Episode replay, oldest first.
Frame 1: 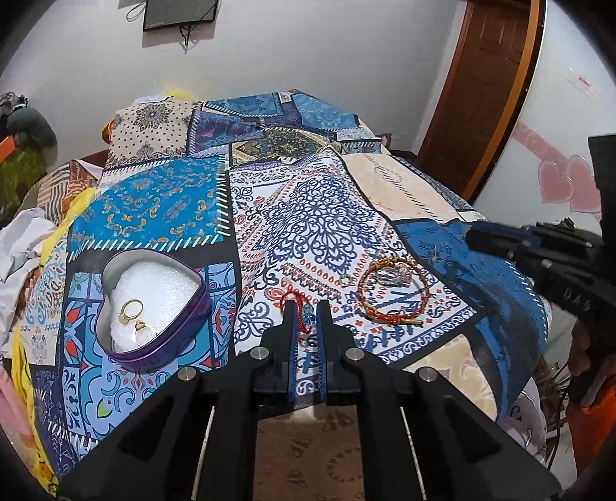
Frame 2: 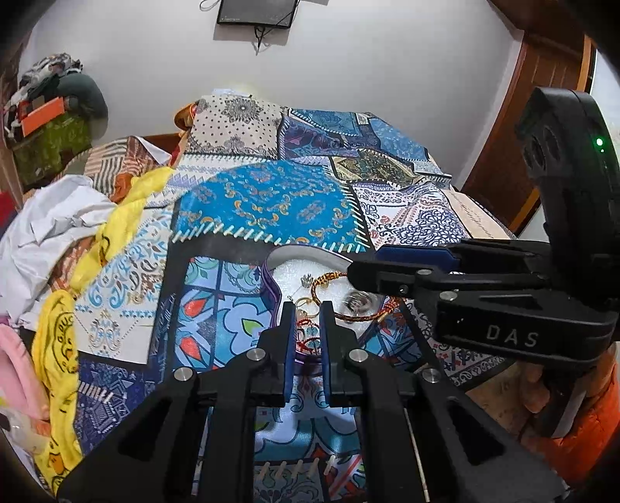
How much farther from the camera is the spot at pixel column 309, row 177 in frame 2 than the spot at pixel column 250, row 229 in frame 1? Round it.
5 inches
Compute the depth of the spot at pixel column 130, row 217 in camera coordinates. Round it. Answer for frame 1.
About 9 inches
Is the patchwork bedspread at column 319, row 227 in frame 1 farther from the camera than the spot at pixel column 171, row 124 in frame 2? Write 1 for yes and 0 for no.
0
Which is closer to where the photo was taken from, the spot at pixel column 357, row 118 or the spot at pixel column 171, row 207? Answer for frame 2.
The spot at pixel column 171, row 207
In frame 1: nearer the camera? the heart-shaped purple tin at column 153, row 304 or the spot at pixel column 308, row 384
The spot at pixel column 308, row 384
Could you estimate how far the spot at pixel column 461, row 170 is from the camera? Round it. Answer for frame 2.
About 76 inches
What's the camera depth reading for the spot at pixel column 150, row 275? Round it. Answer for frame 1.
About 7 inches
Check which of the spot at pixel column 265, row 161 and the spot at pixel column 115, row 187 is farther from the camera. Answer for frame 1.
The spot at pixel column 265, row 161
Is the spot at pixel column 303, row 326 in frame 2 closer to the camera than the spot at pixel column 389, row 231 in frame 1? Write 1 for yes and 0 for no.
1
